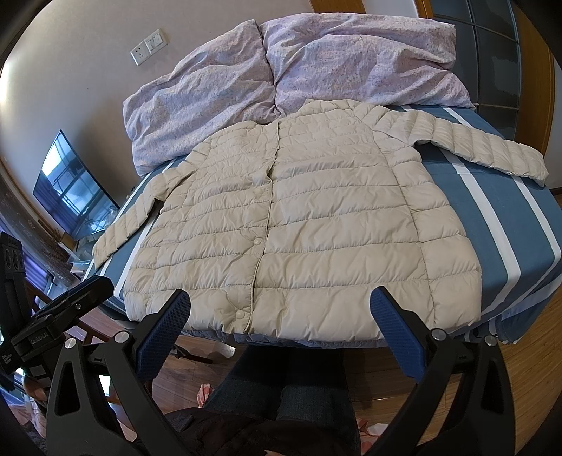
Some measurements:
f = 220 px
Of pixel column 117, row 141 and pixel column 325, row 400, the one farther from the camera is pixel column 117, row 141.
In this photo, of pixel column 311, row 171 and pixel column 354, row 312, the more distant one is pixel column 311, row 171.
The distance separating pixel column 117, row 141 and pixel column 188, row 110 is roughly 552mm.
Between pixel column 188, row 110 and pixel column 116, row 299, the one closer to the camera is pixel column 116, row 299.
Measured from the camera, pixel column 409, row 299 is 168mm away.
